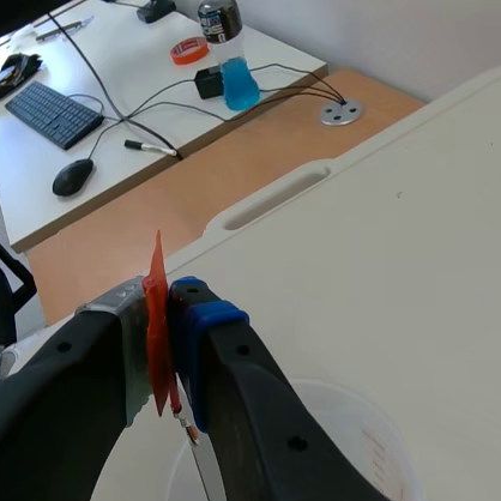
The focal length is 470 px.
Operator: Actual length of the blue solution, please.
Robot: Approximately 95 mm
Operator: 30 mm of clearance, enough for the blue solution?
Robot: No
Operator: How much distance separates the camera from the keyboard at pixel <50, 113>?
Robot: Approximately 1130 mm
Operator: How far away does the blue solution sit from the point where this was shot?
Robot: Approximately 892 mm
